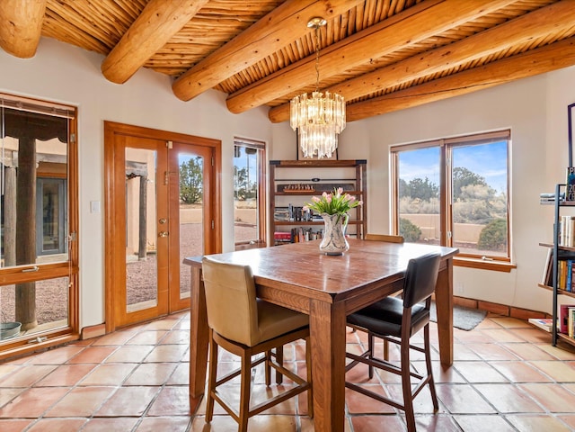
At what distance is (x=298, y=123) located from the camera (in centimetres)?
257

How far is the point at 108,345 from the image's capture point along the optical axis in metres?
2.89

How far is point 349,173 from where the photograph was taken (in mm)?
4719

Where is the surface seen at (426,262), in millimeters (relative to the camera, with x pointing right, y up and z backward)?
(768, -256, -1732)

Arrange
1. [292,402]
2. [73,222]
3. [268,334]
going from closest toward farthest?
[268,334] < [292,402] < [73,222]

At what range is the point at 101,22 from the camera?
2.51 m

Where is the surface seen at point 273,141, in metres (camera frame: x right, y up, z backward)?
(-0.21, 1.13, -4.78)

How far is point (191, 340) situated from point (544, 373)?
261 centimetres

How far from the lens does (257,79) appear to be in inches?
147

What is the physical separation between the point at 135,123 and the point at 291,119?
1.77 metres

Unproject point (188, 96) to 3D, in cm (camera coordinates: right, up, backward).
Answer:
(-113, 135, -355)

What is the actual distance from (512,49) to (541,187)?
1.44 meters

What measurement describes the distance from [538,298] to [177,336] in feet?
12.5

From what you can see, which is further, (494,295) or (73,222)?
(494,295)

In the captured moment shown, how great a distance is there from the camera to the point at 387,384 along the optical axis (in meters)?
2.24

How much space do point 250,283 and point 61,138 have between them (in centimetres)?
262

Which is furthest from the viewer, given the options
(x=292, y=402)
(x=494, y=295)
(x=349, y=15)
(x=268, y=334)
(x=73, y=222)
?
(x=494, y=295)

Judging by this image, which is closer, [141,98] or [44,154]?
[44,154]

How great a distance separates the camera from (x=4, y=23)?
2.14 metres

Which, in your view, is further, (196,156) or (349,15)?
(196,156)

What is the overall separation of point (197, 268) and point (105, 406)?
106 cm

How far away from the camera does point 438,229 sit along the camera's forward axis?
4.20 m

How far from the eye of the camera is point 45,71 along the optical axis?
2738mm
